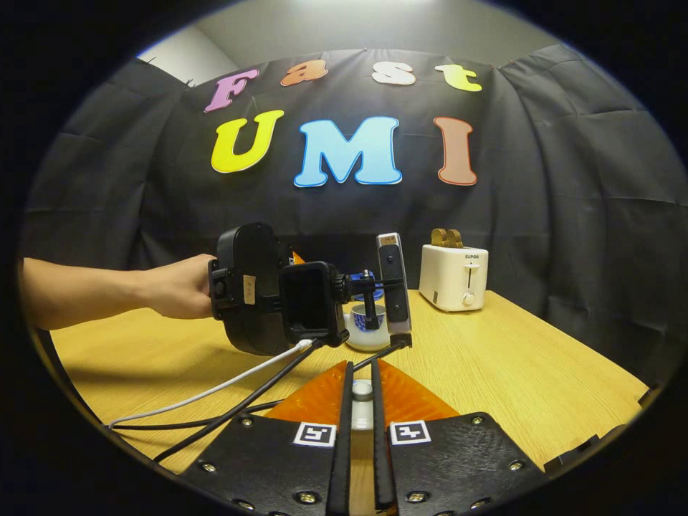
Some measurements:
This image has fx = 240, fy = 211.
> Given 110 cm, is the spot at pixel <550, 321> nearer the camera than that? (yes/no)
Yes.
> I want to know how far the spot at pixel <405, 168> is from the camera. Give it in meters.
Around 0.678 m.
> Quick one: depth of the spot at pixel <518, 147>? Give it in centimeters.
Around 57.1 cm.
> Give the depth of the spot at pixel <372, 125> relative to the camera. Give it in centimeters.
Around 67.5 cm.
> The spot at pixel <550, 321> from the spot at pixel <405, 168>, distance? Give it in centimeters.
Around 74.7 cm.
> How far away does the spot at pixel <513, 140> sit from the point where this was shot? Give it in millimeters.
Around 580 mm.
